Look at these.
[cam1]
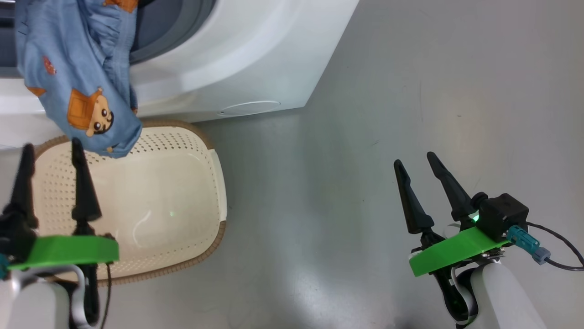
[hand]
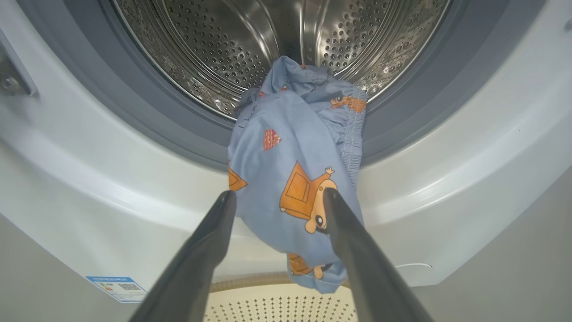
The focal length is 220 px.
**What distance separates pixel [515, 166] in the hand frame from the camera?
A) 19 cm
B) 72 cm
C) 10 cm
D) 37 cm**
A) 19 cm

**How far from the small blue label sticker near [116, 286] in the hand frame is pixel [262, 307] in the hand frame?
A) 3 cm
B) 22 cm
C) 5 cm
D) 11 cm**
B) 22 cm

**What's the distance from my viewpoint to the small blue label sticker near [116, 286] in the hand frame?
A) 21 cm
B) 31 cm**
B) 31 cm

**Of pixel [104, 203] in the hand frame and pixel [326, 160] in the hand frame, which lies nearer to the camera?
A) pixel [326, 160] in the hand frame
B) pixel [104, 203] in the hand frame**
A) pixel [326, 160] in the hand frame

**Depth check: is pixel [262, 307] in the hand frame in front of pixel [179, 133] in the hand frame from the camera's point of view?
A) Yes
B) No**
B) No

